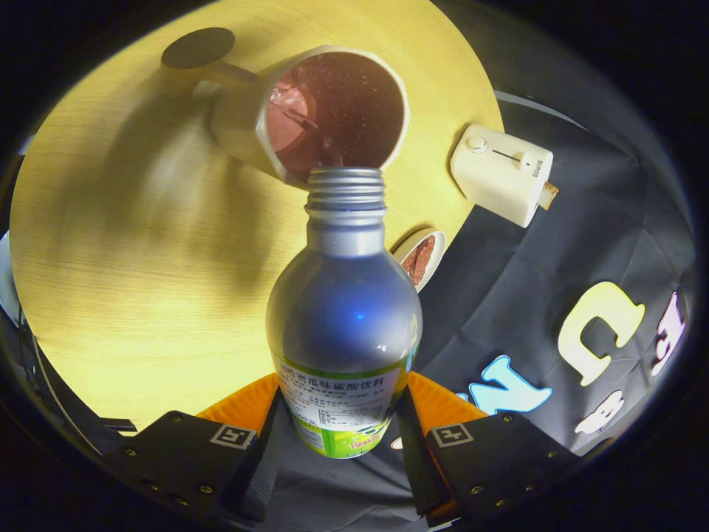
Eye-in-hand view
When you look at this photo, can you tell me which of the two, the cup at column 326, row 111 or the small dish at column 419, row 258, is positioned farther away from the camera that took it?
small dish
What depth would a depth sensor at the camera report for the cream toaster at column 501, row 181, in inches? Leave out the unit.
12.7
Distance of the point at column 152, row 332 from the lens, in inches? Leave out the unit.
7.1
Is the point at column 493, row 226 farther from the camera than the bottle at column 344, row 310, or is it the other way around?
point at column 493, row 226
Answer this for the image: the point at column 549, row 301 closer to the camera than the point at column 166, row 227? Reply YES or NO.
NO.
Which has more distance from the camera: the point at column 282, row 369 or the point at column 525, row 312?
point at column 525, row 312
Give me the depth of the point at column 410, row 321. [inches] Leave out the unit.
3.3
